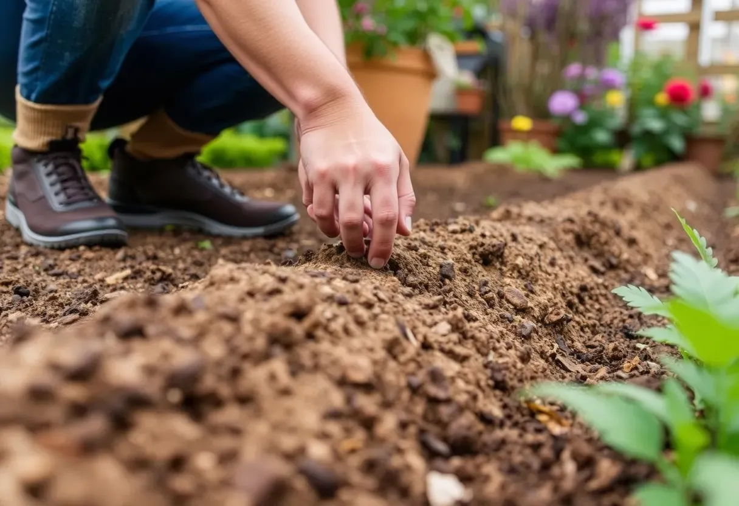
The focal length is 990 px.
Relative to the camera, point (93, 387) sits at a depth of 0.74 meters.
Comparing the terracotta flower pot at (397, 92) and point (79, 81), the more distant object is the terracotta flower pot at (397, 92).
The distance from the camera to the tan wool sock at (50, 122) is 1.29 meters.
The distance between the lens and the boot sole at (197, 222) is 1.47 meters.
